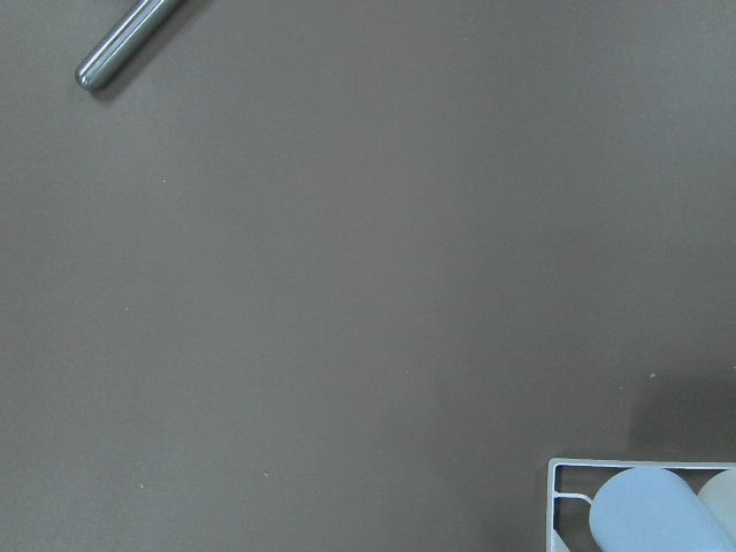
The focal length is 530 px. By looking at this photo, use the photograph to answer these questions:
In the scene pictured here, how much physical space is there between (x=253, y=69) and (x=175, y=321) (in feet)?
0.774

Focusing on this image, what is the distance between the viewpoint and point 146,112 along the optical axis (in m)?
0.483

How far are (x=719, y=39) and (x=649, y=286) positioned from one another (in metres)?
0.229

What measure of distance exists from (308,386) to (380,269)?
0.120 metres

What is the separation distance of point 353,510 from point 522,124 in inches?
14.48

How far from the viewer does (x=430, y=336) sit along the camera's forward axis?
0.467 metres

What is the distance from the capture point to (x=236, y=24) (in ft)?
1.583

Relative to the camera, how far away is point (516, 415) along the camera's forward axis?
462mm

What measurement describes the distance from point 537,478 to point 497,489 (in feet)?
0.117

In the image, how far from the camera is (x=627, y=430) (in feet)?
1.505

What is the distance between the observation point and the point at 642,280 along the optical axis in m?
0.463

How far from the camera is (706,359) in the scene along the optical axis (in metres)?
0.459

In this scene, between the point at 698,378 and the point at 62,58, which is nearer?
the point at 698,378

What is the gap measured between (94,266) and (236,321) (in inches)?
5.42

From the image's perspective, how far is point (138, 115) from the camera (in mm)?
483

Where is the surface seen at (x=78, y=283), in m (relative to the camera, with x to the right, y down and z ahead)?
(-0.260, 0.004, 0.479)

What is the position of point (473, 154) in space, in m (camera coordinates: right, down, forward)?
(0.092, -0.110, 0.472)

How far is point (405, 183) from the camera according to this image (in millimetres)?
473

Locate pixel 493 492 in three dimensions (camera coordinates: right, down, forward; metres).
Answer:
(0.108, 0.184, 0.461)
